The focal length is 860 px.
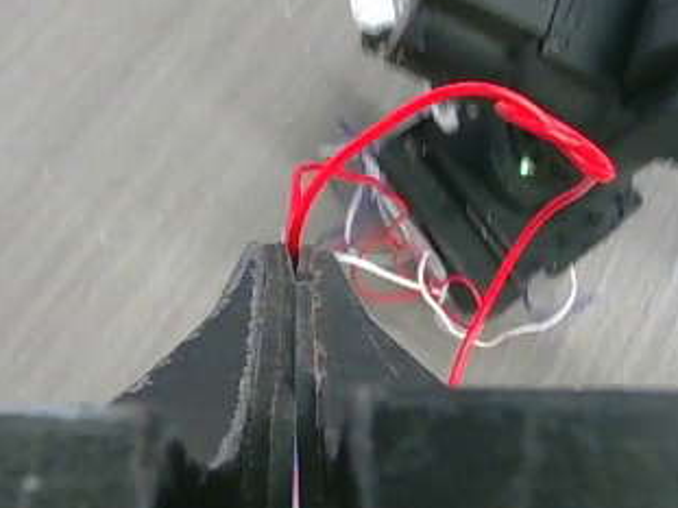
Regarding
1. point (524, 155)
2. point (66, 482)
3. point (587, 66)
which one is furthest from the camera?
point (524, 155)

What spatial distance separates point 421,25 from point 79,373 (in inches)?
11.63

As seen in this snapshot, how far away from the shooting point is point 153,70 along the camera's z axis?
0.544 metres

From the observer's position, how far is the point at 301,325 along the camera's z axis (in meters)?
0.106

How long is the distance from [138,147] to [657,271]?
1.066 ft

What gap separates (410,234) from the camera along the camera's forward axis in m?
0.518

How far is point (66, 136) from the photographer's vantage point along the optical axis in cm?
52.9

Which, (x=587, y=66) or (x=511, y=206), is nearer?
(x=587, y=66)

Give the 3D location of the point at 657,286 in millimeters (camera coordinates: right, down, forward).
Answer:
(189, 19, 519)

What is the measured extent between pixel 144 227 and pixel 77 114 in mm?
90

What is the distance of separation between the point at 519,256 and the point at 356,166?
0.505 ft

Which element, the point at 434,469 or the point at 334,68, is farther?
the point at 334,68

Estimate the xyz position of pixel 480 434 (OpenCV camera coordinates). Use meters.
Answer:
(0.006, 0.007, 0.035)

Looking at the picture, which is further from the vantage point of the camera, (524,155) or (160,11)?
(160,11)

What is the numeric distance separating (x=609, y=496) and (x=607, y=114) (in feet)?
0.911

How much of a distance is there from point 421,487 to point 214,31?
550 millimetres

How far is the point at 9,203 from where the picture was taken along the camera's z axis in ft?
1.687

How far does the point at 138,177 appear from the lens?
52.3 centimetres

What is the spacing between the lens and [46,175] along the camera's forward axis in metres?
0.520

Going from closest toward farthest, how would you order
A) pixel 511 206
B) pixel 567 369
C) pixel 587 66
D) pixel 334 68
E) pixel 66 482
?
pixel 66 482 < pixel 587 66 < pixel 511 206 < pixel 567 369 < pixel 334 68

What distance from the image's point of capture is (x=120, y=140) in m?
0.529

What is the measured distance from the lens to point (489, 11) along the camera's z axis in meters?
0.288

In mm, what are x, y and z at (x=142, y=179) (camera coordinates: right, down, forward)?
(-121, -46, 522)
